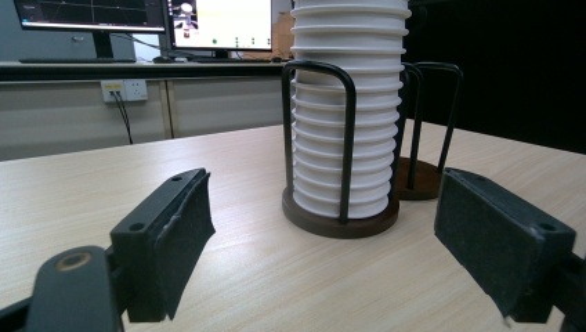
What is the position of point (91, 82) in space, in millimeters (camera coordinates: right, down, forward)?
(-804, -335, 1187)

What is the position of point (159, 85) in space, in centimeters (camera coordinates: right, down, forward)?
(-59.8, -36.3, 133.7)

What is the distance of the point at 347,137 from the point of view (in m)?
0.206

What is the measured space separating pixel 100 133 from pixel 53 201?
1153mm

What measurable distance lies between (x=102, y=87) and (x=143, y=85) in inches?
5.88

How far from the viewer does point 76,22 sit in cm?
140.2

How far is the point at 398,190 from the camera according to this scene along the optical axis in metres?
0.300

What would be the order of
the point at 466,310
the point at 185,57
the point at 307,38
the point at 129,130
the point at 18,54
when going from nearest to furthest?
the point at 466,310 < the point at 307,38 < the point at 129,130 < the point at 185,57 < the point at 18,54

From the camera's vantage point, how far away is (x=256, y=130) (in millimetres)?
562

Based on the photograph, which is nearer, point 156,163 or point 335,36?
point 335,36

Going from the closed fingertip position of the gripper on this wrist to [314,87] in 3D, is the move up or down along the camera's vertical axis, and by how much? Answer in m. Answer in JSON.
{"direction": "up", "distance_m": 0.063}

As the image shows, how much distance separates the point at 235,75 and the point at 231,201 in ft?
3.930

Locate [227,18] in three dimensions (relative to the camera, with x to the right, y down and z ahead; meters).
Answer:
(-0.374, -0.836, 1.693)

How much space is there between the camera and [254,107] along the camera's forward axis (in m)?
1.575

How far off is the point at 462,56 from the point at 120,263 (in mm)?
986

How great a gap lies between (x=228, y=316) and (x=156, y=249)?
124mm

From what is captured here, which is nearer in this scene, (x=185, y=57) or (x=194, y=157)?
(x=194, y=157)

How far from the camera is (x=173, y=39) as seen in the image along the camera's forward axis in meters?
1.610

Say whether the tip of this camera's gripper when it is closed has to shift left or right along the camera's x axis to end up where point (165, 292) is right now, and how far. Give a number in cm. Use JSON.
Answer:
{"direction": "left", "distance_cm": 3.8}

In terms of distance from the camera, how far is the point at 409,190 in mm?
299

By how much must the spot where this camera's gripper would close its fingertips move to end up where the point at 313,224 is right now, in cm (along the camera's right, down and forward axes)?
(0.6, 4.0, 12.8)

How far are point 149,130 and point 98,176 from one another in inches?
44.46

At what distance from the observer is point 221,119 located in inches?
60.03

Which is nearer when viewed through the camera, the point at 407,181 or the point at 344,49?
the point at 344,49

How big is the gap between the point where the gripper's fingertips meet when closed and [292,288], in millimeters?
103

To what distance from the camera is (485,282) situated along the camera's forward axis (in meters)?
0.076

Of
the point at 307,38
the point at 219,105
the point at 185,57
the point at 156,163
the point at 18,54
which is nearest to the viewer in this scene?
the point at 307,38
